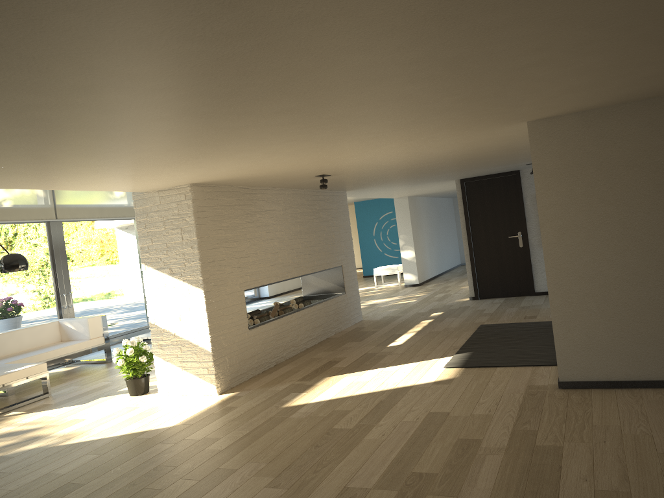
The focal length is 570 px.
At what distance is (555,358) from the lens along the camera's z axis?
16.4ft

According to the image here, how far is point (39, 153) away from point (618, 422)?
3.63 metres

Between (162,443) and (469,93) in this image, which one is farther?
(162,443)

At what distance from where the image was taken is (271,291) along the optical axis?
14034 millimetres

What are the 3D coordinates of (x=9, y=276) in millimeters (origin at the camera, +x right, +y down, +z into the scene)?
(-4459, 483, 7947)

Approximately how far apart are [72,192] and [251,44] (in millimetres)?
8121

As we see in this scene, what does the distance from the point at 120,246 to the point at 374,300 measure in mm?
4671

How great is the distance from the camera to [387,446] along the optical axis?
350 centimetres

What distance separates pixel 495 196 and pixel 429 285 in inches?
144

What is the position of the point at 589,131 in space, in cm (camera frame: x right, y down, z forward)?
(179, -77, 399)

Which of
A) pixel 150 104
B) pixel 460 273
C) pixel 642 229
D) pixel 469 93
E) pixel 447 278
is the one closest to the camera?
pixel 150 104

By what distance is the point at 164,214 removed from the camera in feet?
17.6

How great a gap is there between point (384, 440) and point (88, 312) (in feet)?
22.7

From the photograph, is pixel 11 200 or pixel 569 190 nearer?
pixel 569 190

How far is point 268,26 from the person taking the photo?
1.71m

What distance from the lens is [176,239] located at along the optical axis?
17.5ft

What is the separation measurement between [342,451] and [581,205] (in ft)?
7.68

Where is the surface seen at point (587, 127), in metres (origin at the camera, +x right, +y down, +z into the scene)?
(1.77, -0.79, 3.99)

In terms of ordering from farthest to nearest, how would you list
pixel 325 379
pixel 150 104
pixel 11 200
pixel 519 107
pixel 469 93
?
pixel 11 200 → pixel 325 379 → pixel 519 107 → pixel 469 93 → pixel 150 104

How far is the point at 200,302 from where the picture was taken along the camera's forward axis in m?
5.27

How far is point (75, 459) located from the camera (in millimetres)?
4002

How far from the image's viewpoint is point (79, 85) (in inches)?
79.6

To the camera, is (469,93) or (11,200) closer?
(469,93)
